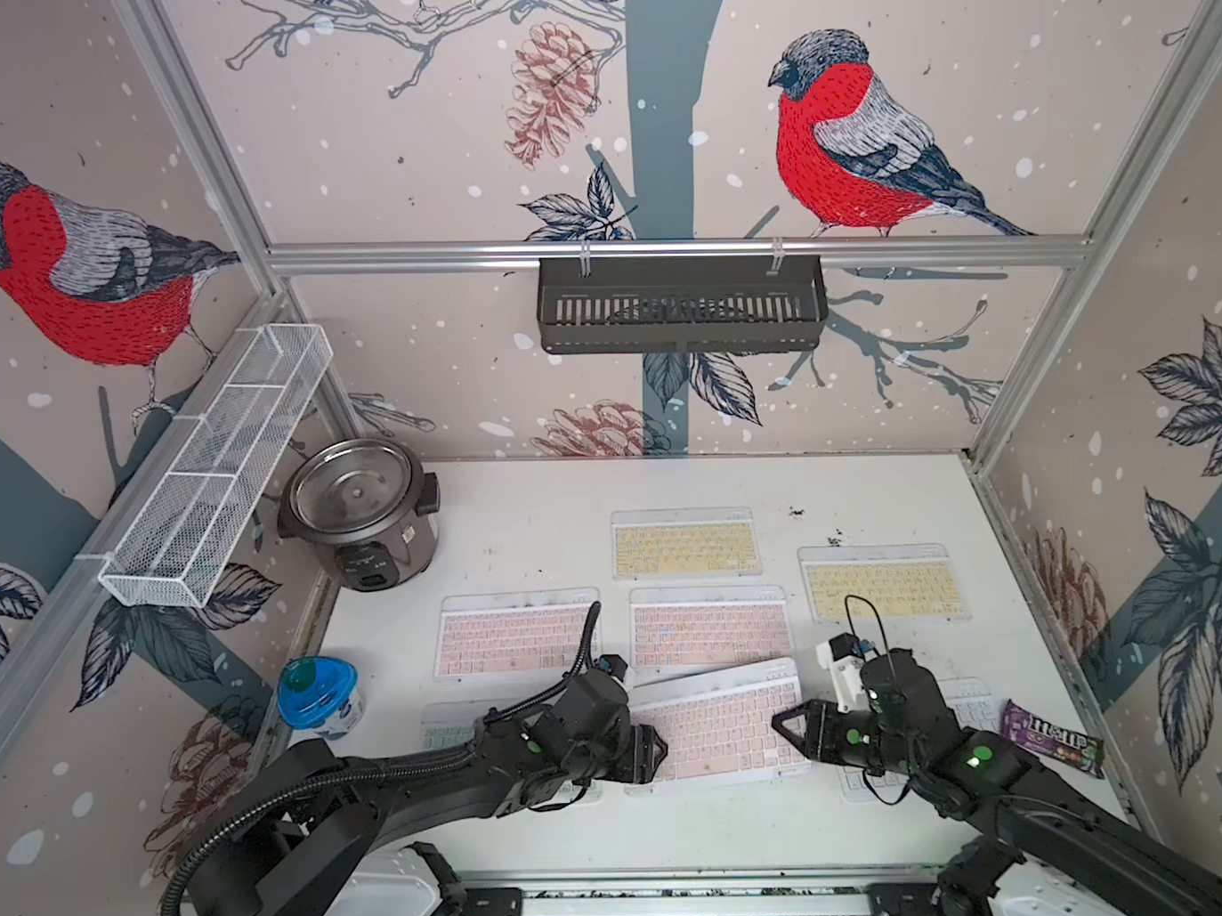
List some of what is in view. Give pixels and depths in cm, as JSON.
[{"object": "blue lidded container", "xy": [314, 692], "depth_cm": 83.9}, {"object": "white wire mesh shelf", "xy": [271, 371], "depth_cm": 92.6}, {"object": "steel rice cooker pot", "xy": [376, 522], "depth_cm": 91.8}]
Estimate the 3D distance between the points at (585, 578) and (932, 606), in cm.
55.3
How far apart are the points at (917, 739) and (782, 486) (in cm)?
63.7
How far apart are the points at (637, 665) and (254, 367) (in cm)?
68.4
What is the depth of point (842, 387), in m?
1.17
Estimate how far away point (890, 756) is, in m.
0.67
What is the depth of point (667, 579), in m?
1.06
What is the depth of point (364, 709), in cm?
92.1
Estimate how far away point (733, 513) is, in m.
1.14
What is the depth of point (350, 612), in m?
1.01
